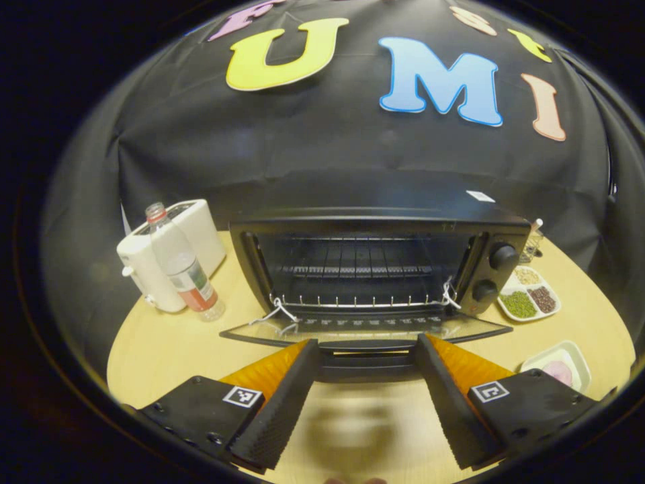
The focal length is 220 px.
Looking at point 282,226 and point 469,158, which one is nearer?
point 282,226

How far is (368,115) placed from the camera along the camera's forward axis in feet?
1.35

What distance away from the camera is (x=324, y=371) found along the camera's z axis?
5.69 inches

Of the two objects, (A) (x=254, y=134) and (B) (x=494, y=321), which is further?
(A) (x=254, y=134)

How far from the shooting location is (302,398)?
0.09m

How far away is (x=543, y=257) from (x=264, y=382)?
2.153 ft

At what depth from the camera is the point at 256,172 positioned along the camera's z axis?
0.52 m

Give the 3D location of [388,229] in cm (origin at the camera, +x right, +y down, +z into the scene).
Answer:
(6.1, -1.3, 19.2)

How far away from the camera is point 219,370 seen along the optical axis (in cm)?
23.5

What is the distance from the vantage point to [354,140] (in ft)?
1.47

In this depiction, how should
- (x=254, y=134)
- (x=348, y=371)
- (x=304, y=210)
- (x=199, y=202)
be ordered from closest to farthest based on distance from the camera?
1. (x=348, y=371)
2. (x=304, y=210)
3. (x=199, y=202)
4. (x=254, y=134)

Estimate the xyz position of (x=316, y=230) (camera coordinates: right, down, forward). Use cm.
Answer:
(-0.6, -1.2, 20.3)

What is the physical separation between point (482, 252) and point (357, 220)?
14.8cm

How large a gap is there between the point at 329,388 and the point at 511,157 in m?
0.72

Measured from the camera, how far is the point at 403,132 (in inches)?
16.54

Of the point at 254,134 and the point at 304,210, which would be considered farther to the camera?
the point at 254,134

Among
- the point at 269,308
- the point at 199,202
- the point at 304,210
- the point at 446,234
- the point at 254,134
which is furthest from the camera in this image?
the point at 254,134

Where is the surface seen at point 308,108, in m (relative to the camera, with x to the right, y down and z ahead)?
(-0.051, -0.355, 0.418)

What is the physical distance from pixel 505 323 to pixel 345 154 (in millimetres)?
517

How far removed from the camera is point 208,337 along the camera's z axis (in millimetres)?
291

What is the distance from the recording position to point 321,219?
0.656ft

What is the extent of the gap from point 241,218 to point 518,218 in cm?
31.6

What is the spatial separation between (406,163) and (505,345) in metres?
0.48
